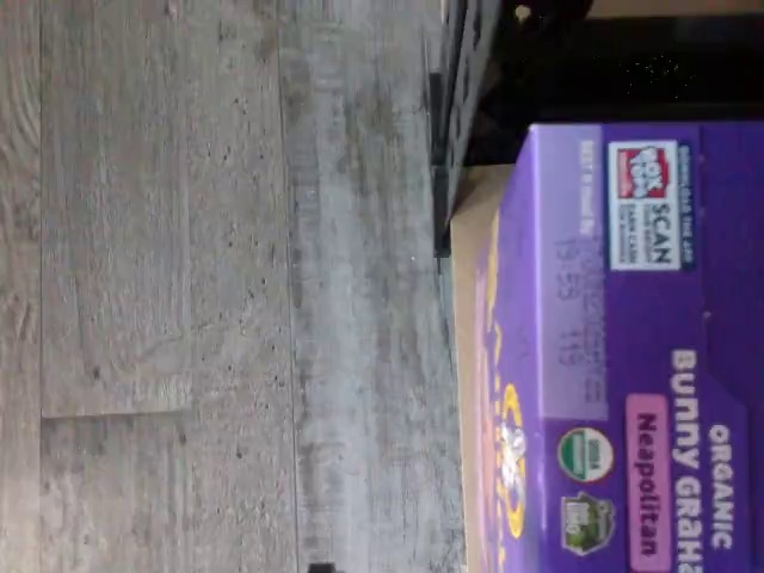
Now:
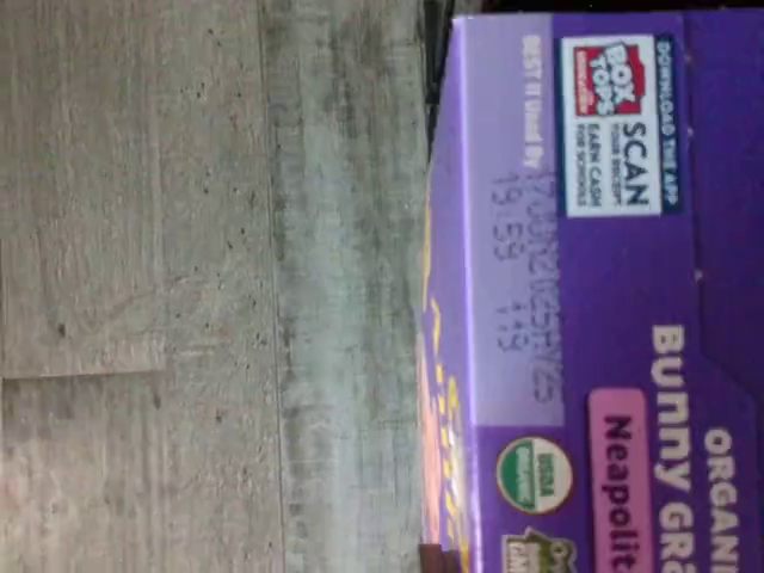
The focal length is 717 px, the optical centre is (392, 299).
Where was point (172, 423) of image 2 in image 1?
[196, 459]
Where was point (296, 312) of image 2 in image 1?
[312, 355]
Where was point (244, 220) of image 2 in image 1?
[264, 271]
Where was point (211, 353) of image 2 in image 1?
[233, 394]
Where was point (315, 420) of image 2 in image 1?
[329, 457]
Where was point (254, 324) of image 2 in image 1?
[273, 367]
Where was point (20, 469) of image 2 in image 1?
[55, 502]
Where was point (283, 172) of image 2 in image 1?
[301, 227]
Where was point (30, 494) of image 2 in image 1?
[63, 526]
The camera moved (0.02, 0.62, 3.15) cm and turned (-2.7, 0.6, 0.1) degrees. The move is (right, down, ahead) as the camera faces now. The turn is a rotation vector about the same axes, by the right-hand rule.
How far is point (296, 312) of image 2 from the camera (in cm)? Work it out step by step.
Same point in image 1: (312, 355)
Lens distortion: small
With the camera's turn undone = (312, 355) rotated by (2.7, -0.6, -0.1) degrees = (305, 321)
Parallax in x = 305 − 296 = 9 px, too small to triangulate
Depth by eye ≈ 37.8 cm
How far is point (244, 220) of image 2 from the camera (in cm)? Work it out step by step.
Same point in image 1: (264, 271)
Lens distortion: small
With the camera's turn undone = (264, 271) rotated by (2.7, -0.6, -0.1) degrees = (256, 237)
Parallax in y = 237 − 220 = 17 px
Pixels from centre = 237 − 299 = -62 px
Depth = (focal length × move down − pixels from centre × move ahead) ÷ parallax = (717 × 0.62 − (-62) × 3.15) ÷ 17 = (444.54 − (-195.3)) ÷ 17 = 639.84 ÷ 17 = 37.6 cm
